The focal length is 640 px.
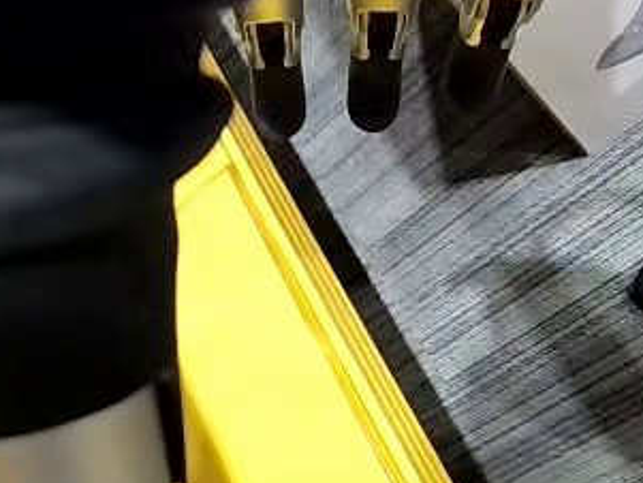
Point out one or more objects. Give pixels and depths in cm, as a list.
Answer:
- floor [567, 289]: 56.8 cm

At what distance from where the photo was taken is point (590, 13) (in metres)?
0.353

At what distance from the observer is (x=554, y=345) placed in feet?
1.882

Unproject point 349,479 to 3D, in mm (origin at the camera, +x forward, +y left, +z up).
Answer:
(453, -20, -167)

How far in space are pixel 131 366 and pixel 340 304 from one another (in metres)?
0.443

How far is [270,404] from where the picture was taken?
48.2 cm

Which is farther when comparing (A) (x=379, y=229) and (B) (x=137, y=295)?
(A) (x=379, y=229)

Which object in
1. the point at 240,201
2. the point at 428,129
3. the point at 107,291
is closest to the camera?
the point at 107,291

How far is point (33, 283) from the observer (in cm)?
6.1

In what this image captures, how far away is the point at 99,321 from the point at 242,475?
460mm

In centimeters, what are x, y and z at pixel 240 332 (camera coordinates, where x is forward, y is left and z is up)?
(49.5, 6.2, -7.0)

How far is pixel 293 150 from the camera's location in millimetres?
703

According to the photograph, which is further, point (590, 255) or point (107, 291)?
point (590, 255)

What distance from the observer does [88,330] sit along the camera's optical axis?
0.214 ft

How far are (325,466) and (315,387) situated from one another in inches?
2.18

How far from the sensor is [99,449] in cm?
7.1

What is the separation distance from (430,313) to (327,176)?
18.0 cm

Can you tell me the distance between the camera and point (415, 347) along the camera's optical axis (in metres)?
0.640
